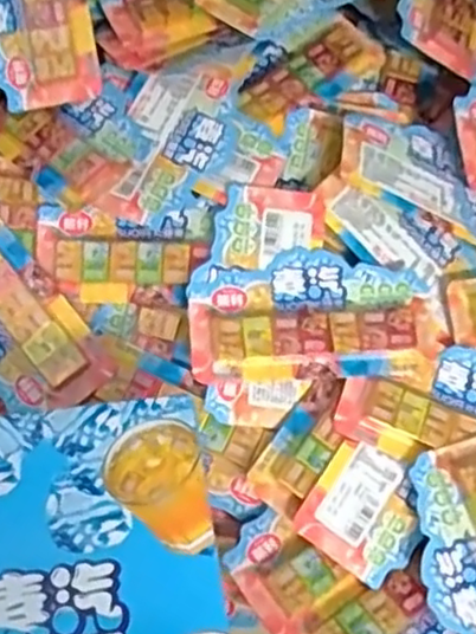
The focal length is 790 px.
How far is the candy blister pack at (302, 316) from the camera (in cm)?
47.8
